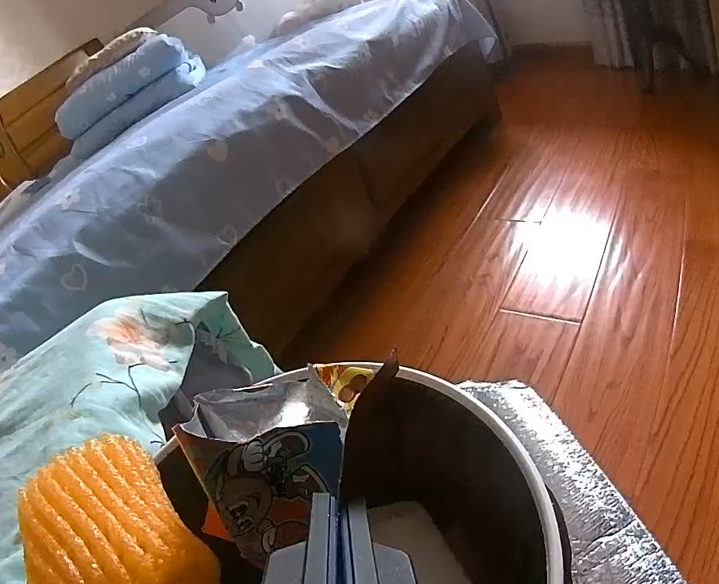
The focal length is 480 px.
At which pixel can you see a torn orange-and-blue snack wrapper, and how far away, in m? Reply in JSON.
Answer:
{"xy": [273, 479], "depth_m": 0.115}

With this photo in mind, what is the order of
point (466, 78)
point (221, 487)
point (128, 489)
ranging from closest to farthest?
point (221, 487) → point (128, 489) → point (466, 78)

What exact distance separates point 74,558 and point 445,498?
17.2 centimetres

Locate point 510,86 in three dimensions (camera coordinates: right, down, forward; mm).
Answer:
(596, -836, 1744)

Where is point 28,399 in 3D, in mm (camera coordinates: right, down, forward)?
(-238, 67, 283)

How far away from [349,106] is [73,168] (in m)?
1.173

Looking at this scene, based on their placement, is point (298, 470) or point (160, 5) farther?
point (160, 5)

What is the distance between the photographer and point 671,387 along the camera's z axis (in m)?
0.609

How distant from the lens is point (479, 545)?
202mm

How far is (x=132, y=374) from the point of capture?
0.299m

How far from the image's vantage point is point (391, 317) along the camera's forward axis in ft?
3.151

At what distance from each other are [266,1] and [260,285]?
4.955 feet

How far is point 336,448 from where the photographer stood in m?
0.114

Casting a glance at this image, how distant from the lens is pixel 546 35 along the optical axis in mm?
1925

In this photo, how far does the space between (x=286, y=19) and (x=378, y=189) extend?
1114 millimetres

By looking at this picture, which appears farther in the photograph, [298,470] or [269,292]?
[269,292]

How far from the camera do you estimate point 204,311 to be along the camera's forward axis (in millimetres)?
391

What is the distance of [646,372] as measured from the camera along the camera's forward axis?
64.8cm
